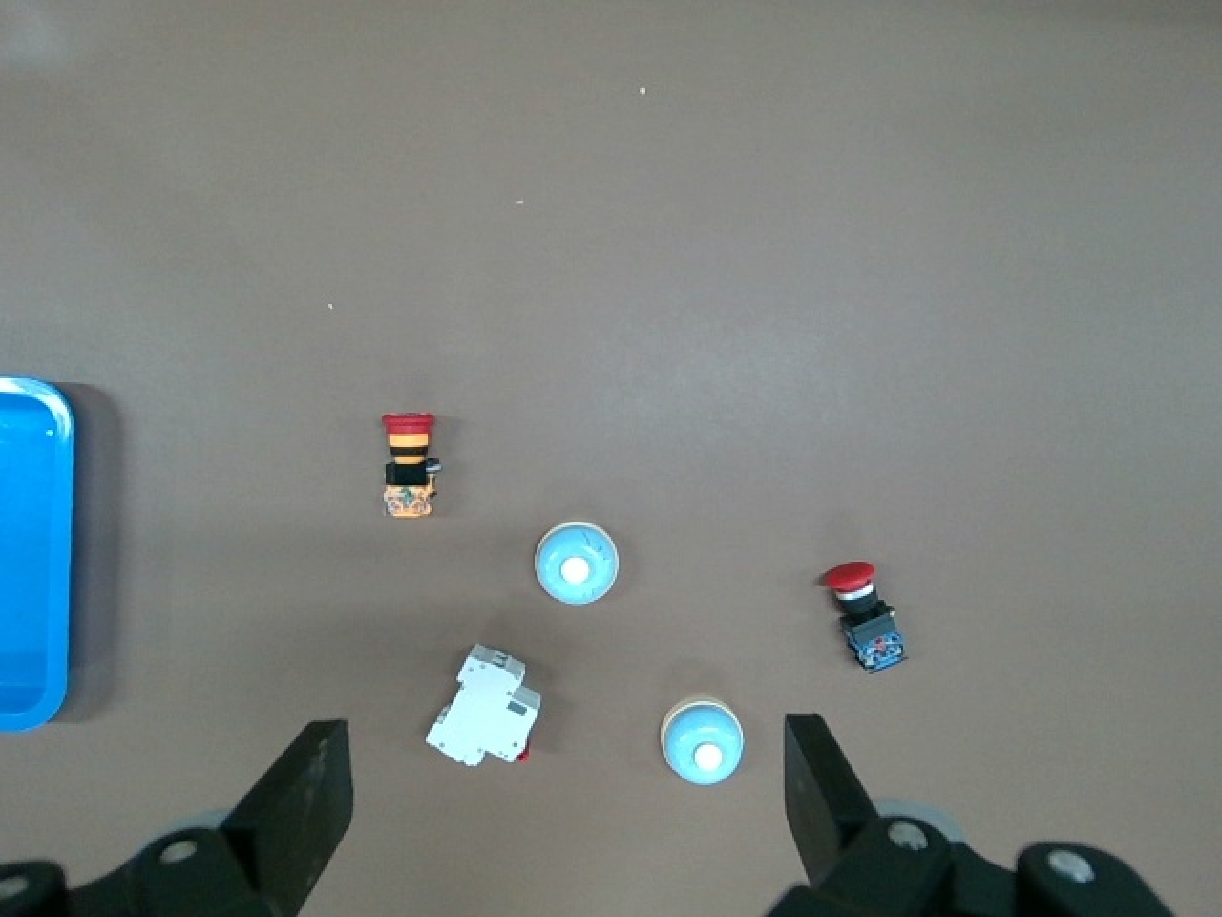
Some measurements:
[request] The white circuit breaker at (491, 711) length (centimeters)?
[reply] 8.4 centimetres
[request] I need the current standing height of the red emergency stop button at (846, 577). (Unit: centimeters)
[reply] 3.1 centimetres
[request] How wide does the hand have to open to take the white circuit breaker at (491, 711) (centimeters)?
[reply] 5.8 centimetres
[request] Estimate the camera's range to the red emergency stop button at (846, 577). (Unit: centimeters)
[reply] 55.8 centimetres
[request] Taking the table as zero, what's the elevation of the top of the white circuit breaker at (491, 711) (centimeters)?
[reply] 3.6 centimetres
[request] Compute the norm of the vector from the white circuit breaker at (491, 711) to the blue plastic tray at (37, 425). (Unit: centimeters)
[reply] 41.6 centimetres
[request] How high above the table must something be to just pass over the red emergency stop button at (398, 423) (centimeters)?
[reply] 3.1 centimetres
